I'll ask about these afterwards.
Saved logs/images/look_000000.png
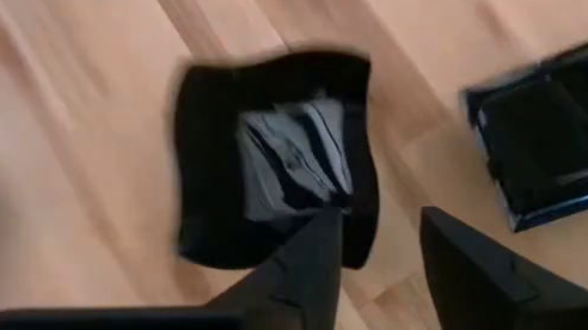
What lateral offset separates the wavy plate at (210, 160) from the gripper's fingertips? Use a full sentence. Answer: The lateral move that lines the hand up with the wavy plate at (210, 160) is 7.0 centimeters left.
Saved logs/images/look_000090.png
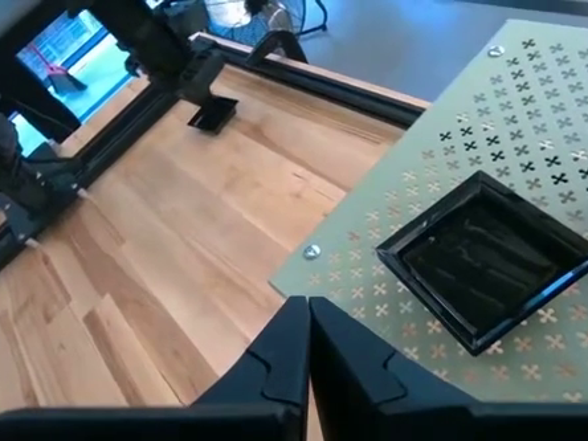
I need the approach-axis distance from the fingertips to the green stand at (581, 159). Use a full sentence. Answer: Along the gripper's pointing direction, the green stand at (581, 159) lies ahead of the fingertips by 11.0 centimeters.
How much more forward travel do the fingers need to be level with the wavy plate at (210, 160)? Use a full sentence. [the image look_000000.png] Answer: For the fingertips to be even with the wavy plate at (210, 160), the arm must advance 5.9 centimeters.
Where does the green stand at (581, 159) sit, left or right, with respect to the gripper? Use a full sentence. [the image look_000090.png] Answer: With respect to the fingers, the green stand at (581, 159) is located on the right.
